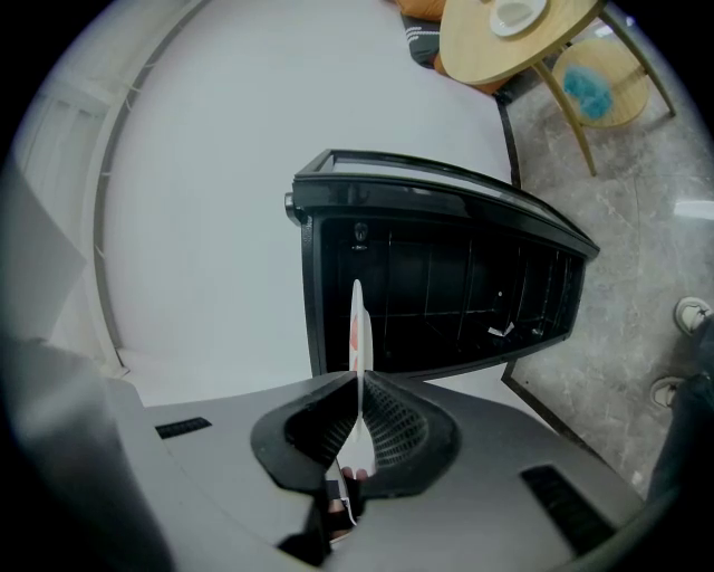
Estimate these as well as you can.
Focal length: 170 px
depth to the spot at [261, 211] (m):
0.600
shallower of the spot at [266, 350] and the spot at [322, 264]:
spot at [322, 264]
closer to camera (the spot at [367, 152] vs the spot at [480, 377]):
spot at [367, 152]
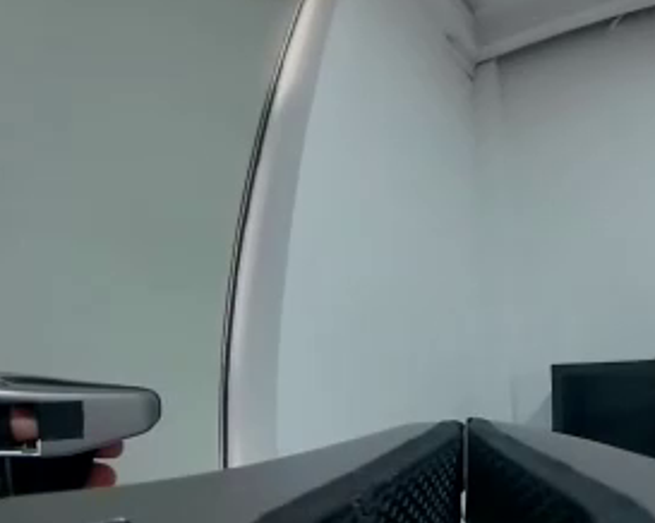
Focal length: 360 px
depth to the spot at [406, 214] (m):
1.305
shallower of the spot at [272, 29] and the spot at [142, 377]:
spot at [142, 377]
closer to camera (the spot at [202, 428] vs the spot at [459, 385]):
spot at [202, 428]
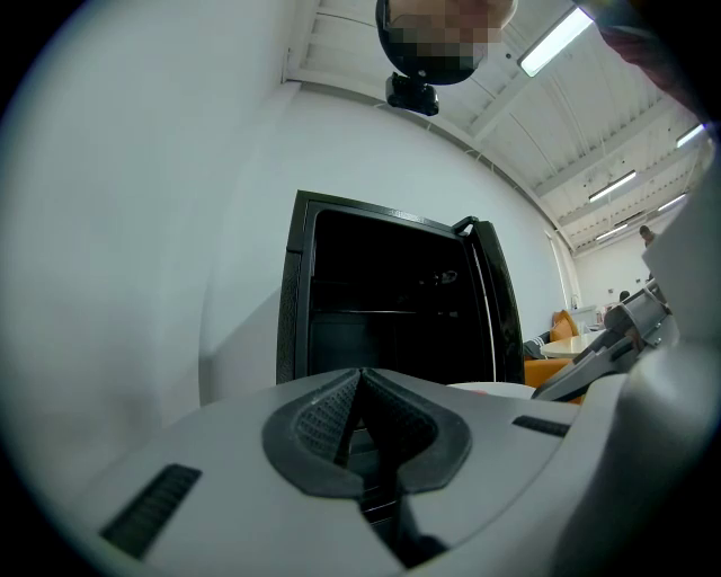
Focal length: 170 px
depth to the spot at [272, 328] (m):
0.529
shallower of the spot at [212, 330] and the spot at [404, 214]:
spot at [404, 214]
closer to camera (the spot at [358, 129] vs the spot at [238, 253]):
spot at [238, 253]
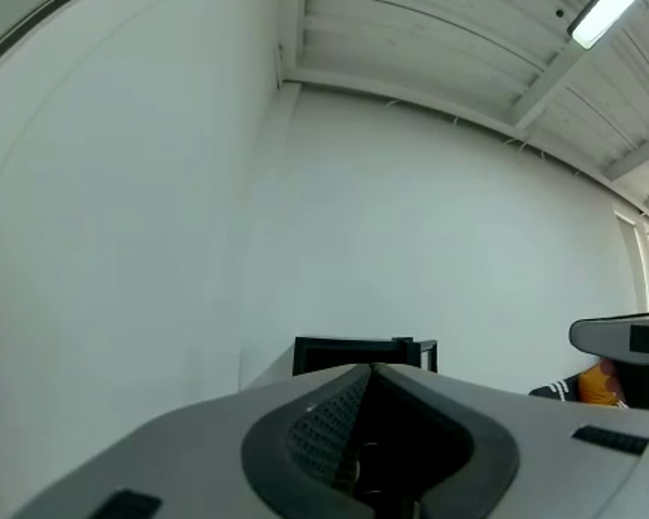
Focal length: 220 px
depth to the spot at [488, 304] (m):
1.164
